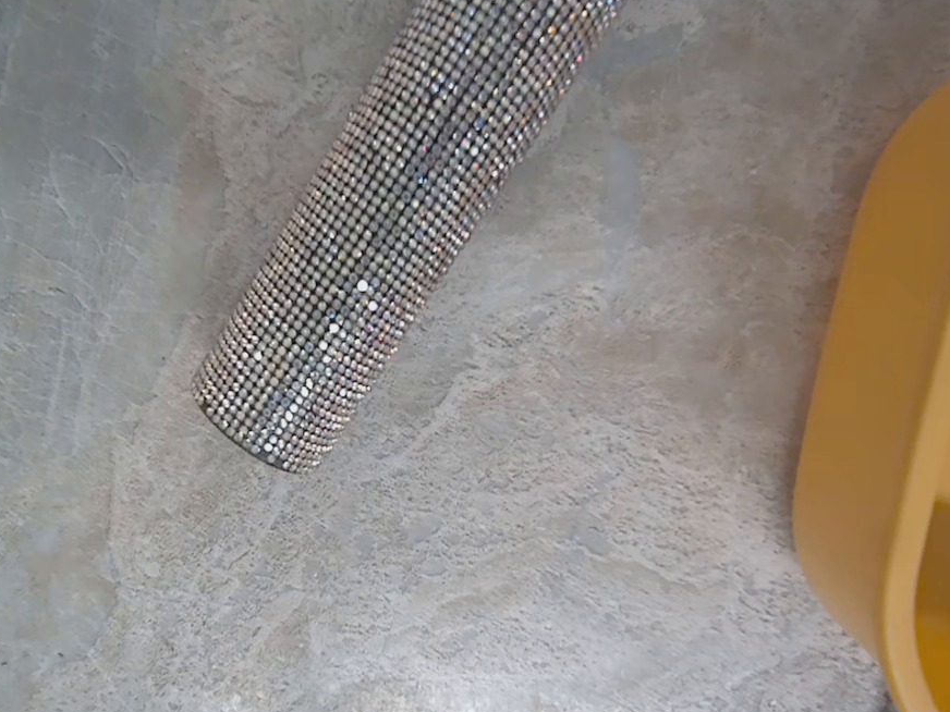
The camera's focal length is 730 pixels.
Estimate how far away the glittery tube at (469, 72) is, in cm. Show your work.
Physical span: about 3.6 cm
Edge pixels: (403, 29), (544, 122)
Apparent span = sqrt((544 - 403)^2 + (122 - 29)^2) = 169 px
Distance = focal length * physical span / apparent span = 730 * 3.6 / 169 = 15.6 cm
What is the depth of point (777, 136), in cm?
18.6
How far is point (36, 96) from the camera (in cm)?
19.5
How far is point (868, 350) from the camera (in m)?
0.161
